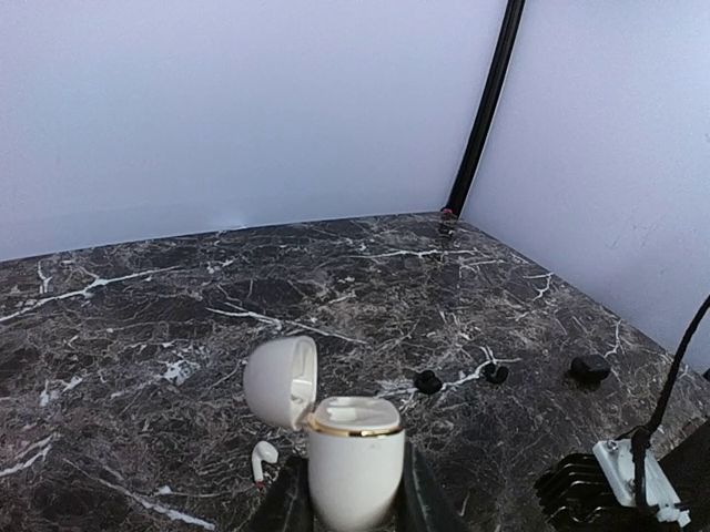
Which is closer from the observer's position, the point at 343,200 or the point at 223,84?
the point at 223,84

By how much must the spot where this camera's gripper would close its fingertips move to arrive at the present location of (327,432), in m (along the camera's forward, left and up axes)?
(-0.020, 0.006, 0.020)

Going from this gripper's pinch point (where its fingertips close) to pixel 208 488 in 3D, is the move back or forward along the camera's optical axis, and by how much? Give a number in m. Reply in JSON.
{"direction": "forward", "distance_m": 0.120}

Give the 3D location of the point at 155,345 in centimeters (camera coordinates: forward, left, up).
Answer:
(31.1, 17.2, -7.0)

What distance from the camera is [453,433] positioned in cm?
30.2

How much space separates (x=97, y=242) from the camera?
448 millimetres

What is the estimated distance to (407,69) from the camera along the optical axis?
0.637m

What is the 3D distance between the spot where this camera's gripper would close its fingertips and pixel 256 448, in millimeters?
177

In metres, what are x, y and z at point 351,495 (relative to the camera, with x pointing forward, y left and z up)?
(0.070, -0.001, -0.048)

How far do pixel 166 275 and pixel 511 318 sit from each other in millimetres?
456

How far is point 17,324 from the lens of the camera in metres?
0.271

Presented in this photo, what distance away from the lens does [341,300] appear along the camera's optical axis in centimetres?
44.7

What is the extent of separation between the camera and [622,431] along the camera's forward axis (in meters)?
0.328

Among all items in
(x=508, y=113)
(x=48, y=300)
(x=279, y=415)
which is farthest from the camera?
(x=508, y=113)

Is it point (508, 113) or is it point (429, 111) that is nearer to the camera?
point (429, 111)

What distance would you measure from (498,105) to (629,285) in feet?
1.671

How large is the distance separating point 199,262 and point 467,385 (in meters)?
0.341

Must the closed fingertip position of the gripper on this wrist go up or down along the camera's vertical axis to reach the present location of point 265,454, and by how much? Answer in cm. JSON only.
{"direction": "down", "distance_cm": 7.5}

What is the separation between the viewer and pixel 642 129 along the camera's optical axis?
56.1 centimetres

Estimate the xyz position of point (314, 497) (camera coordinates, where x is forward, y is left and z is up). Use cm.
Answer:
(7.3, 0.7, -5.0)

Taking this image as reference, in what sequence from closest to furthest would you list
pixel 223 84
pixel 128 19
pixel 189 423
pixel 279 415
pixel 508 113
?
pixel 279 415
pixel 189 423
pixel 128 19
pixel 223 84
pixel 508 113

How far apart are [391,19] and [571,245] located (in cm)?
58.7

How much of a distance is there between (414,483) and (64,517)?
23.3 cm

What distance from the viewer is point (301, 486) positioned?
0.075m

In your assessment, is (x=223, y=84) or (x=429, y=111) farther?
(x=429, y=111)

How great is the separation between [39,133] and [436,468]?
0.543m

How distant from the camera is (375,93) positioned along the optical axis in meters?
0.624
